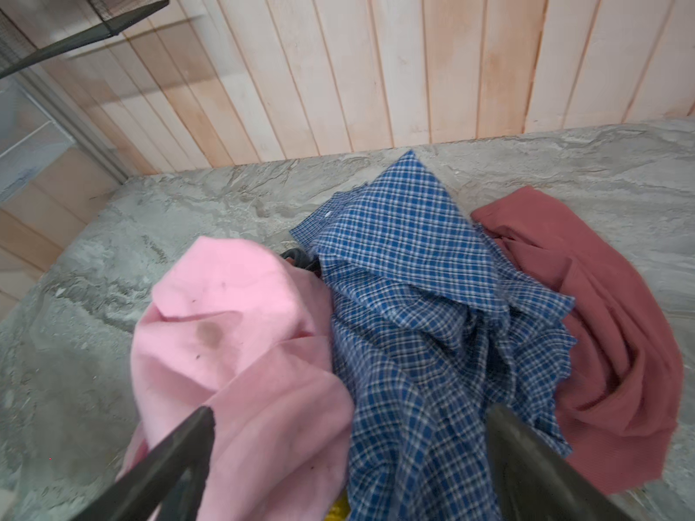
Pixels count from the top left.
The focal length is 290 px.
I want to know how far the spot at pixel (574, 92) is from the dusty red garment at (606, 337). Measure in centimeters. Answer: 33.2 cm
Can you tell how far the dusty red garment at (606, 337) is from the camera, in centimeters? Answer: 21.2 cm
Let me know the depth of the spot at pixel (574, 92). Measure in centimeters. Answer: 38.1 cm
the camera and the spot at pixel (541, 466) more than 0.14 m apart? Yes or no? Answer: no
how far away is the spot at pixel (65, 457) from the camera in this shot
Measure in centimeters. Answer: 33.7 cm
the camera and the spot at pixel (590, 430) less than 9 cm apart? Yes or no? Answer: no
